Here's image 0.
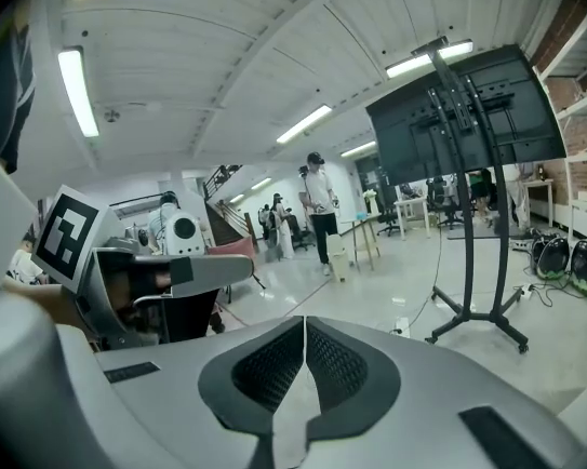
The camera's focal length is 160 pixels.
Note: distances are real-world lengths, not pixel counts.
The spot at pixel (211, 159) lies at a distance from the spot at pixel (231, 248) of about two hundred forty-eight centimetres.
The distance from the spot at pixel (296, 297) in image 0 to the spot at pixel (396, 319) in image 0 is one hundred sixteen centimetres.
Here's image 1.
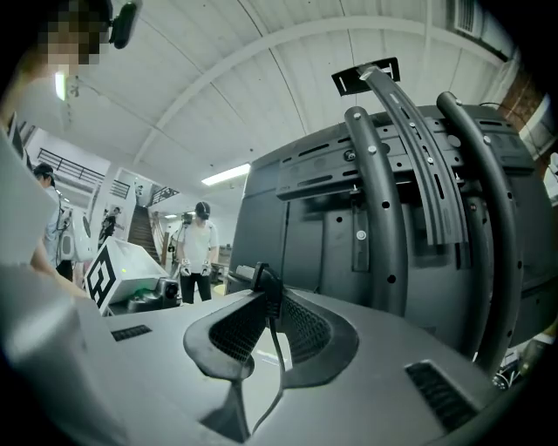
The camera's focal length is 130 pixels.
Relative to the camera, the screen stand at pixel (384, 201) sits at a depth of fourteen centimetres.
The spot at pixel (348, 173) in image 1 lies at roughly twenty-three centimetres from the camera.
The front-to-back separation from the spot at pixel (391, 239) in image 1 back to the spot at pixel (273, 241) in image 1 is twenty-eight centimetres.
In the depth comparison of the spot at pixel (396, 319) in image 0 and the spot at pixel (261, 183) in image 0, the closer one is the spot at pixel (396, 319) in image 0.
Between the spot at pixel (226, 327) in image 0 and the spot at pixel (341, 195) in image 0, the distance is four hundred seventy centimetres.
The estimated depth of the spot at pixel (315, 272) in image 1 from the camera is thirty centimetres.
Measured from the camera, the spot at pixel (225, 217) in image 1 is four hundred seventy-four centimetres away.
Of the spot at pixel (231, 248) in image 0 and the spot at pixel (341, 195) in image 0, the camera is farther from the spot at pixel (341, 195) in image 0.
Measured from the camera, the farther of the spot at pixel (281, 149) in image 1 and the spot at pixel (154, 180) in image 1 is the spot at pixel (154, 180) in image 1.
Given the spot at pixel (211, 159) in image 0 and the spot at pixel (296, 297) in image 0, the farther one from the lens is the spot at pixel (211, 159) in image 0.
